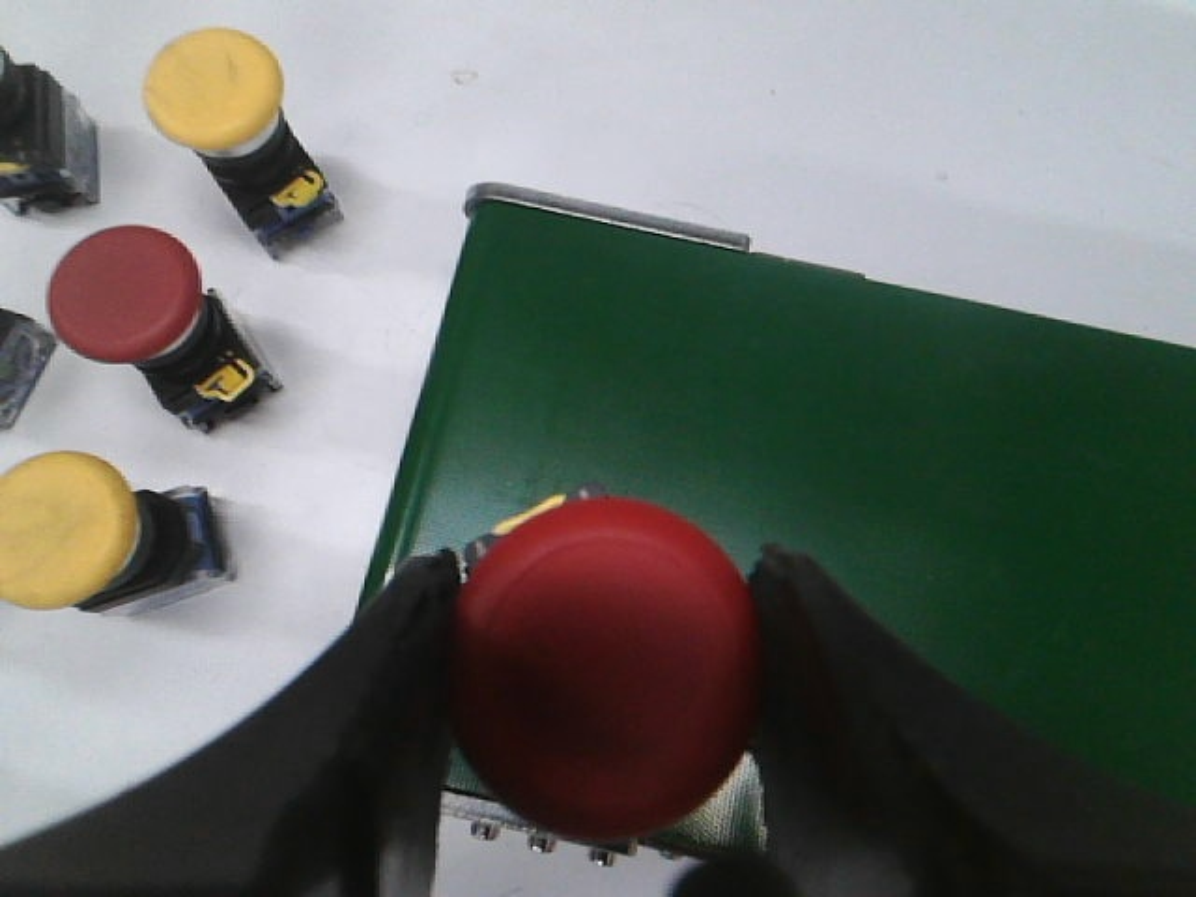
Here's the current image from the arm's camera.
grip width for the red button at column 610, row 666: 3.6 centimetres
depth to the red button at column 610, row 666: 10.7 centimetres
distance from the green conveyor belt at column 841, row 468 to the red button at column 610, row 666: 14.8 centimetres
